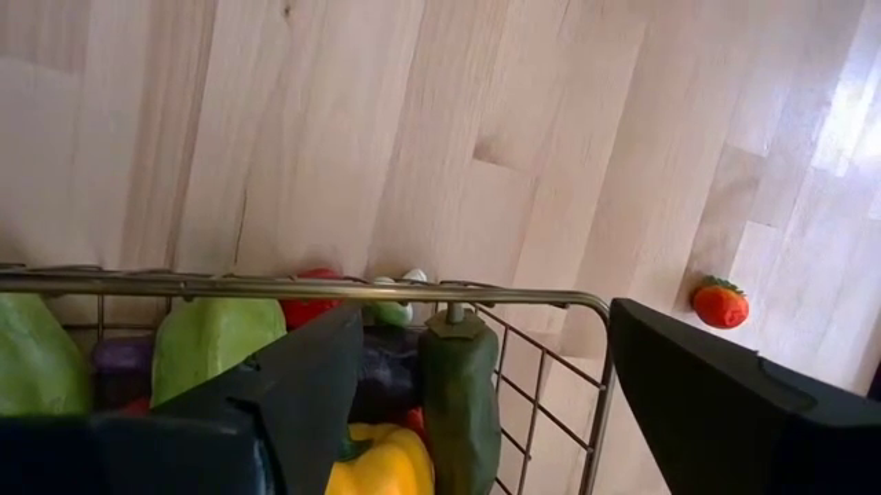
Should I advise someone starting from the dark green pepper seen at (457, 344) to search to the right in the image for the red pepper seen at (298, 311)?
No.

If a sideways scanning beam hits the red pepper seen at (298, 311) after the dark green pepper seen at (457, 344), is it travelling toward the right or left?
Left.

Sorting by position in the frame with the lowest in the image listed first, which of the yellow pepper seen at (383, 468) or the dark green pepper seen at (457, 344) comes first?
The yellow pepper.

